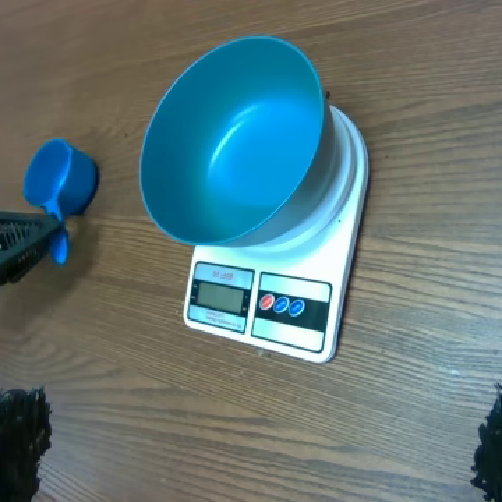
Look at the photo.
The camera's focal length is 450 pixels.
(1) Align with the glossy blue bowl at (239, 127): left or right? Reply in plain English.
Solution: I'm going with left.
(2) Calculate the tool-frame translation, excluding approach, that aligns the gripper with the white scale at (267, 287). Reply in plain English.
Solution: Move 0.005 m to the left and 0.117 m down.
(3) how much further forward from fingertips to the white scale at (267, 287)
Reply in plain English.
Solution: Approximately 0.261 m.
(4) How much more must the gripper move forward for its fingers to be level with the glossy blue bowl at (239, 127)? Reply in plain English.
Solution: Estimated 0.343 m.
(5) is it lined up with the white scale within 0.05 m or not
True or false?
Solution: false
